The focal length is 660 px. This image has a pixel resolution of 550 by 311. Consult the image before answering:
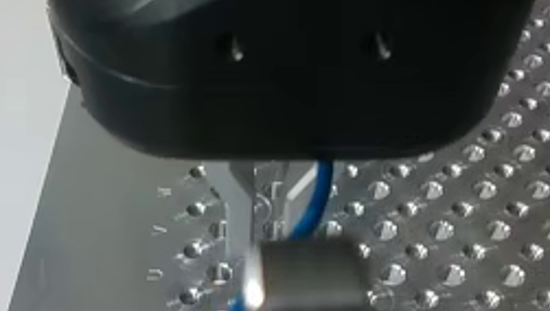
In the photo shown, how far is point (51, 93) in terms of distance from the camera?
352mm

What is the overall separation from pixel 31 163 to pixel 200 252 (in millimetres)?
121

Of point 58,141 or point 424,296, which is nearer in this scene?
point 424,296

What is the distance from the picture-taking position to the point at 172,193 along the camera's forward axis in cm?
25.8

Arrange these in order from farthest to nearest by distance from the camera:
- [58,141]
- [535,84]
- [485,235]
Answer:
[535,84] → [58,141] → [485,235]

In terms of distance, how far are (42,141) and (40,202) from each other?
0.258 ft

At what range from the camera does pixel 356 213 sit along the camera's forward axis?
256mm

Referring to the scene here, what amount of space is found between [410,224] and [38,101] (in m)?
0.207

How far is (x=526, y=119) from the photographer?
29.3cm

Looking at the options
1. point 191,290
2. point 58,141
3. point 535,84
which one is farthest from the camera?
point 535,84

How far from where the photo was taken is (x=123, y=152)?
27.4cm

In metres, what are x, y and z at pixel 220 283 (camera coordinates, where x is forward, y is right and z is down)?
(0.228, -0.019, 0.044)

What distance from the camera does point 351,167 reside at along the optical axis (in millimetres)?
270

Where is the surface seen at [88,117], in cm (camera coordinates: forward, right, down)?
(28.8, -8.2, -1.7)

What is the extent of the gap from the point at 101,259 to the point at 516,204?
0.510 ft

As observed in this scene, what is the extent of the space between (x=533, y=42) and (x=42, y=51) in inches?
10.19

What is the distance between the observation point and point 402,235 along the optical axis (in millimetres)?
246

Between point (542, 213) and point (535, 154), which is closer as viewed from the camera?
point (542, 213)

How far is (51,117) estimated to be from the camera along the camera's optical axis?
0.337m

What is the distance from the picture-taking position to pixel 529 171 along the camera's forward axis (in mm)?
271

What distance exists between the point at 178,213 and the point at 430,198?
0.096m

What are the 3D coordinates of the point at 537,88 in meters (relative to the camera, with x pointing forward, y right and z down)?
(0.310, 0.116, -0.029)

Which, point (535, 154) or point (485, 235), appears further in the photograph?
point (535, 154)
